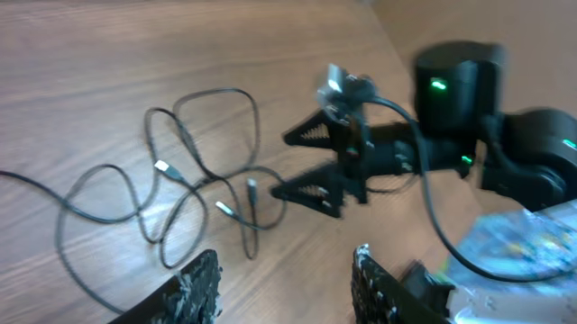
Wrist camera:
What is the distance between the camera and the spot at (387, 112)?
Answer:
Maybe 84.6 centimetres.
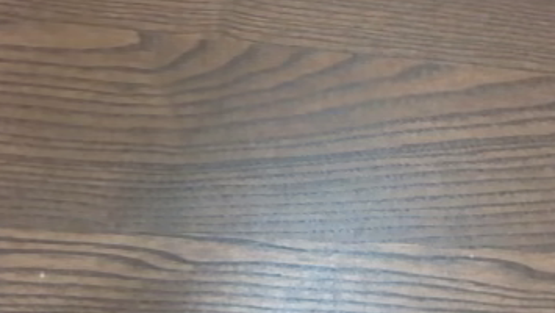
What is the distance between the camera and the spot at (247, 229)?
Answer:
Maybe 27.5 centimetres.
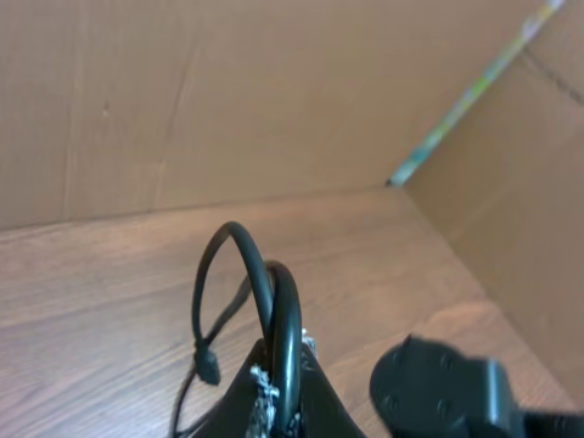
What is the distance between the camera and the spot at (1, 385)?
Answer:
Maybe 47.3 centimetres.
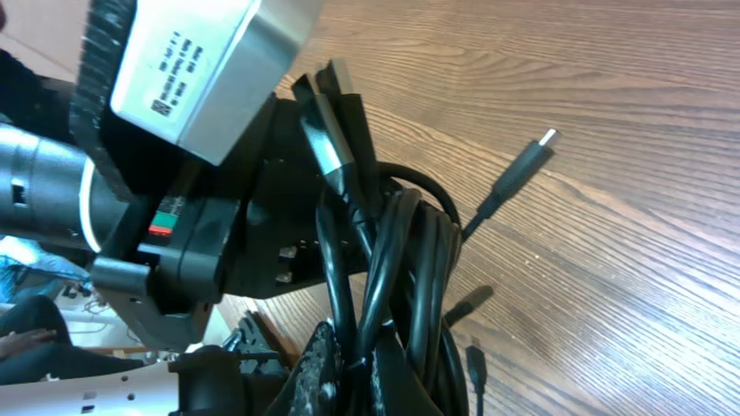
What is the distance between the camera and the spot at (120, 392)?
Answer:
Maybe 31.1 centimetres.
